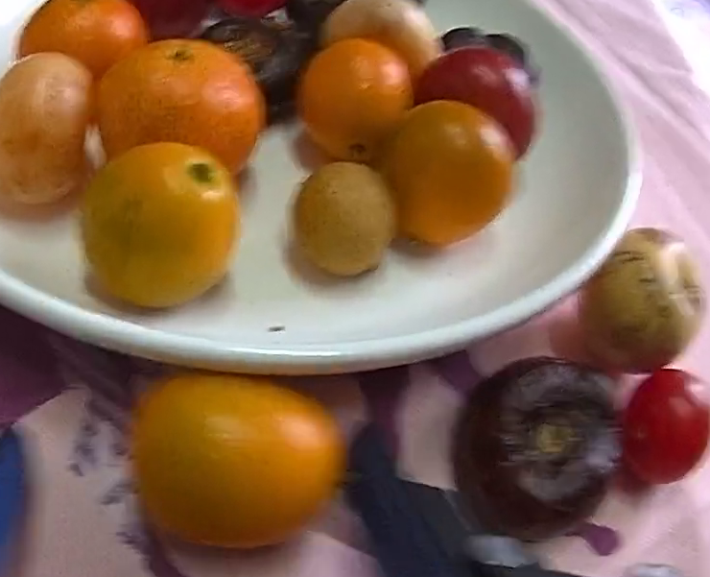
### what is distance of the spot at pixel 523,347 to the camera
Approx. 6.2 inches

### I'm trying to figure out if the spot at pixel 612,263 or the spot at pixel 342,521 is closer to the camera. Which?
The spot at pixel 342,521

### Which one is less deep in the scene, the spot at pixel 336,358 or the spot at pixel 130,107?
The spot at pixel 336,358

### Any idea how far the spot at pixel 304,400 is from the spot at pixel 336,358?
Approx. 0.4 inches

### What depth does the camera see the spot at pixel 0,156 at?
Approx. 5.0 inches

